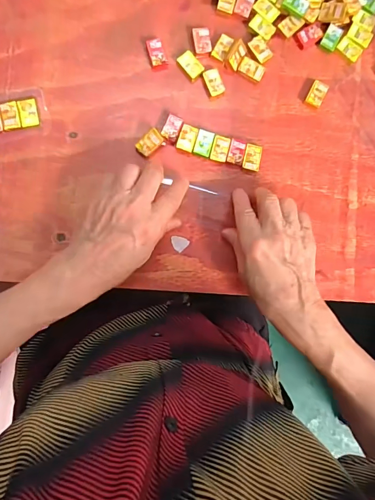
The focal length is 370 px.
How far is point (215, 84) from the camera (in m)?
0.372
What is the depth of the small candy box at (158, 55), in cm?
37.0
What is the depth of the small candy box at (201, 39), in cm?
37.4
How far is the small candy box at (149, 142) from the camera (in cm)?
36.7
